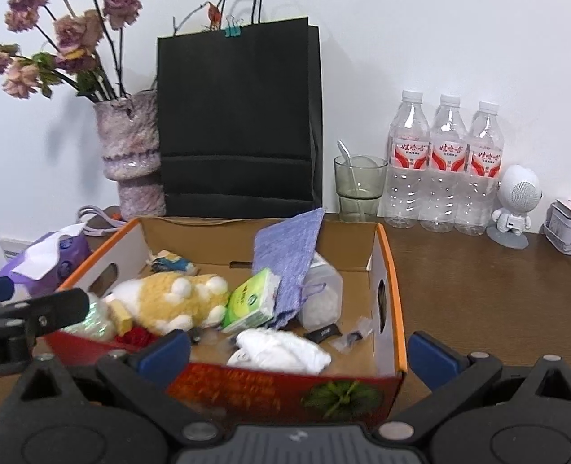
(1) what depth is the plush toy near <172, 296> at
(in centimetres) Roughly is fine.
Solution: 28 cm
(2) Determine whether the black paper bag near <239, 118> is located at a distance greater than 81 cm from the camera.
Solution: No
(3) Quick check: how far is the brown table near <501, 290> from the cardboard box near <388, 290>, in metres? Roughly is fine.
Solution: 0.21 m
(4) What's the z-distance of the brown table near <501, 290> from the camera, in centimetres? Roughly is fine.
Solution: 37 cm
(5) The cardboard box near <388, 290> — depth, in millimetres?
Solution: 286 mm
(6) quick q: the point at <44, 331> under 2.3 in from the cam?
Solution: No
